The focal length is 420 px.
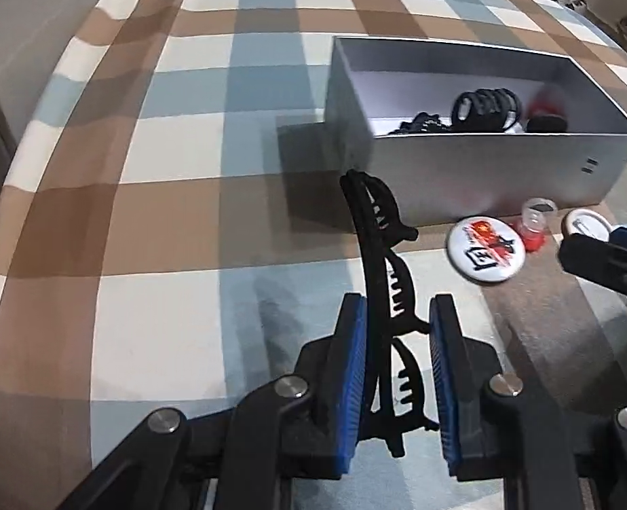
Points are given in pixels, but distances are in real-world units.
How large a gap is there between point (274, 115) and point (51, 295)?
7.12 inches

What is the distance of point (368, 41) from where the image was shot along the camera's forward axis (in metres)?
0.221

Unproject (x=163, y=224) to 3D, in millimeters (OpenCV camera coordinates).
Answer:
(-81, -14, 213)

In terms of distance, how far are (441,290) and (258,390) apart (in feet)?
0.448

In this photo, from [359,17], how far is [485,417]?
0.411 metres

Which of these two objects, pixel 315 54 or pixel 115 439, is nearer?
pixel 115 439

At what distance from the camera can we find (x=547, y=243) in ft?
0.708

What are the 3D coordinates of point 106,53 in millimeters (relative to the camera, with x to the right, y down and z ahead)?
(-198, -170, 316)

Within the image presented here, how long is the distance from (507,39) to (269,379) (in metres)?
0.429

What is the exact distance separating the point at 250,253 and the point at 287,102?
0.422 feet

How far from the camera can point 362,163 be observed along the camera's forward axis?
184 millimetres

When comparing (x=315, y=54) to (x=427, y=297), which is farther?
(x=315, y=54)

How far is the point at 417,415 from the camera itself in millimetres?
112

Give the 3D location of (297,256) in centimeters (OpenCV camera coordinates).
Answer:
(-0.8, 0.1, 20.6)

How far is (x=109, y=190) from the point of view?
22.4 centimetres

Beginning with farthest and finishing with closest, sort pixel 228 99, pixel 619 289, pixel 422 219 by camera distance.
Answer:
pixel 228 99 > pixel 422 219 > pixel 619 289

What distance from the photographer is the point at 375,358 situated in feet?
0.383

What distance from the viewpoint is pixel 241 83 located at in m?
0.291

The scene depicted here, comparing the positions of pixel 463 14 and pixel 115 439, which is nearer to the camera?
pixel 115 439

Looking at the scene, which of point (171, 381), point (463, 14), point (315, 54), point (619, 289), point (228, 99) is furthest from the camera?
point (463, 14)

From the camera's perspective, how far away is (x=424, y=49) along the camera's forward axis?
0.751 ft

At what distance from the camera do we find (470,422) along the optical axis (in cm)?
7.2

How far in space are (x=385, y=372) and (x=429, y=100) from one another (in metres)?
0.209
